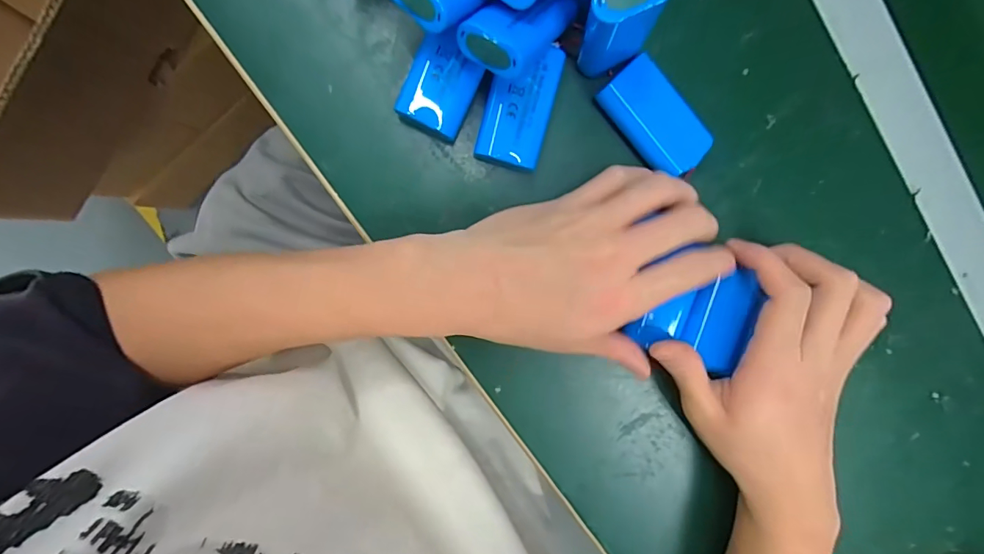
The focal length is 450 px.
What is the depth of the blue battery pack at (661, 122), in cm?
26.4
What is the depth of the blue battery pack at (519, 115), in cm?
25.9
